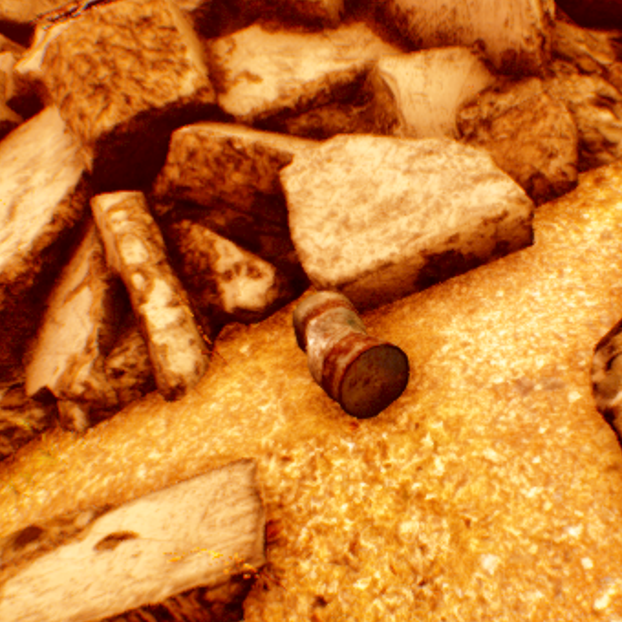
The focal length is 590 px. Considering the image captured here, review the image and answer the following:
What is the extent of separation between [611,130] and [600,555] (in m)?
4.42

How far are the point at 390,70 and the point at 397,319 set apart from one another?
3141 mm

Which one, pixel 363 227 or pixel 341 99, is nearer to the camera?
pixel 363 227

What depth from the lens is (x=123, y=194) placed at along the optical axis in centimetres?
588

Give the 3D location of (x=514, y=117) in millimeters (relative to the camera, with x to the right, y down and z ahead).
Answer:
(2064, -1929, 5711)

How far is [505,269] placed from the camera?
454 centimetres

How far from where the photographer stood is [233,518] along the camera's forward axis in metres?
3.48

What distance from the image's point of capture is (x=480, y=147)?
227 inches

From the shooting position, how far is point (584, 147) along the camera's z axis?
5.52 metres

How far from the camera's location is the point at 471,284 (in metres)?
4.55

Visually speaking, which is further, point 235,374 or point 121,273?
point 121,273

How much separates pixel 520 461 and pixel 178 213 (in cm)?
430

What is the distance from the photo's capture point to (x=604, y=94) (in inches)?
233

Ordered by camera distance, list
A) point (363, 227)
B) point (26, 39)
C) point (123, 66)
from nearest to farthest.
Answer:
1. point (363, 227)
2. point (123, 66)
3. point (26, 39)

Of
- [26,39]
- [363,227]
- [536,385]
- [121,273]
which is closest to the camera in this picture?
[536,385]

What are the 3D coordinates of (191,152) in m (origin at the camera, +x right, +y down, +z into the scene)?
(-1.08, -1.50, 5.99)

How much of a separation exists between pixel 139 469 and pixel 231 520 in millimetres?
1263

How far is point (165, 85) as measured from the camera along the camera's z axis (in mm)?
6289

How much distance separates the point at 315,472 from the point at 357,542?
23.0 inches

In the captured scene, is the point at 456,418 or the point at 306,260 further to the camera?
the point at 306,260

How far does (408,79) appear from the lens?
627cm

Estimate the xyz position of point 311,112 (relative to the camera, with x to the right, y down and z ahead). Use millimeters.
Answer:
(69, -2161, 6652)

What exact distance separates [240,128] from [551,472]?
4.71m
